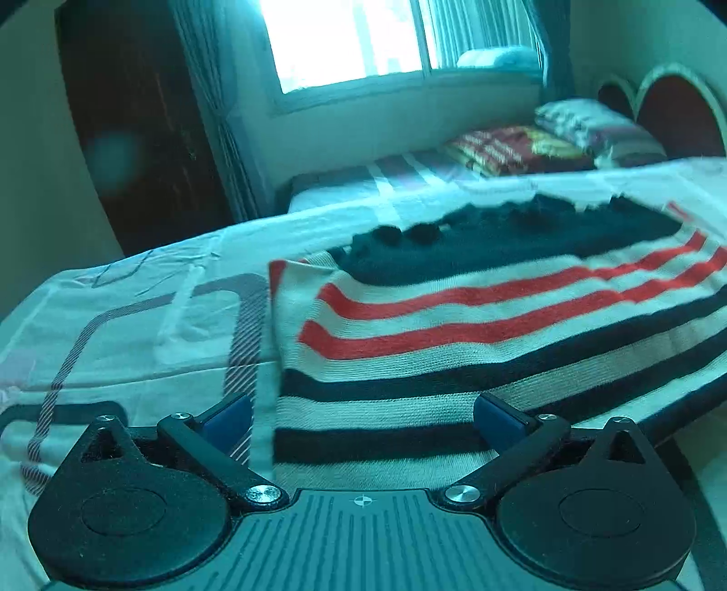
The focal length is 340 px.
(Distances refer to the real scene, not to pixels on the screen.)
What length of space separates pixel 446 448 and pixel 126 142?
2.176 meters

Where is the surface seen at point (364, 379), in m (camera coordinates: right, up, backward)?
(0.000, -0.032, -0.173)

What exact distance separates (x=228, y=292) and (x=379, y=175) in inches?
53.00

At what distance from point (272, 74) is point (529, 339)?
6.100 ft

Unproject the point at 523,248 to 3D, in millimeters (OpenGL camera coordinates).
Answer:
(132, 57, -257)

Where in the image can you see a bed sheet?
(136, 318)

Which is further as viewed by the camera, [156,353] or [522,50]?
[522,50]

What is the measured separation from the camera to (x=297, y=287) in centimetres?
25.9

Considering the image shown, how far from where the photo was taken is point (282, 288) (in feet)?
0.857

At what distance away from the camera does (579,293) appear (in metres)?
0.196

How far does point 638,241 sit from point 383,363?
273 millimetres

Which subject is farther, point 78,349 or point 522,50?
point 522,50

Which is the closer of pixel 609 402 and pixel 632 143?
pixel 609 402

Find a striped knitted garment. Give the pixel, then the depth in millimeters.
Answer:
(477, 328), 194 millimeters

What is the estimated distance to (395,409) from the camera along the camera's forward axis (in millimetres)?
155

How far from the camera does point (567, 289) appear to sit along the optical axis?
0.203 meters

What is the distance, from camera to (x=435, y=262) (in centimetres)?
26.2

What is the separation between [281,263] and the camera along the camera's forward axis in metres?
0.278

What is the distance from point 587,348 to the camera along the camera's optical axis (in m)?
0.160
